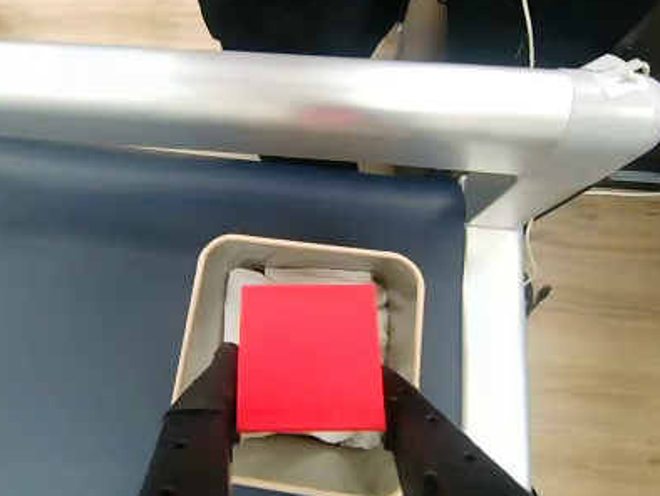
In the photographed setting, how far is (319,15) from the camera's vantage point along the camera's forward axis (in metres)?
0.389

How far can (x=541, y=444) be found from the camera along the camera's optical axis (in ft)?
2.999

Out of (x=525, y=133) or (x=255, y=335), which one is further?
(x=525, y=133)

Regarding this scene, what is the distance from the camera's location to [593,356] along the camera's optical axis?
0.956 m

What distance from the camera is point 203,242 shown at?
0.217 metres

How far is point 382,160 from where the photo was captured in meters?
0.162

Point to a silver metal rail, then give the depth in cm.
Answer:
[203,103], 13.6 cm

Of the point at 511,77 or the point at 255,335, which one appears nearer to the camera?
the point at 255,335

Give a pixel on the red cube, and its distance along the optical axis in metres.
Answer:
(307, 354), 0.112 metres

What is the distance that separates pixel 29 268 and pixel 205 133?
0.472 ft

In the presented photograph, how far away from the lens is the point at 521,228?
23.0cm

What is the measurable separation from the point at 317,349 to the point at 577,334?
40.27 inches

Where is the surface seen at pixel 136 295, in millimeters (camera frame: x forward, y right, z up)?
(210, -103, -26)

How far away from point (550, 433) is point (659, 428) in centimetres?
22.5

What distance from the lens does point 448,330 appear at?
214 mm

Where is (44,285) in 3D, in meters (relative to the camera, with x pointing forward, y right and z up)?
(0.208, -0.154, -0.021)

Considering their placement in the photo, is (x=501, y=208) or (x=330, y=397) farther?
(x=501, y=208)

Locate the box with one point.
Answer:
[206, 285]

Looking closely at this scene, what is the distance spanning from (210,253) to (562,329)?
3.315ft

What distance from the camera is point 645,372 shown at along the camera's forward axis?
952 mm
